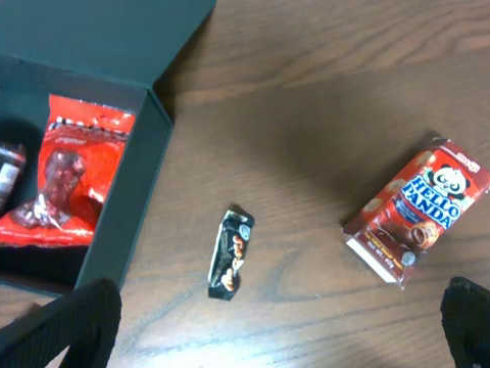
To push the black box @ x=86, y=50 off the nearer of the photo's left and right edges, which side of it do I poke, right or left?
right
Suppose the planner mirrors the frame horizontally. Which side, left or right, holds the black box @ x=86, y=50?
right
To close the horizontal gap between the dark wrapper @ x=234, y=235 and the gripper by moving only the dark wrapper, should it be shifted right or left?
right
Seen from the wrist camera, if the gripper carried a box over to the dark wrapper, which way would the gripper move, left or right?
left
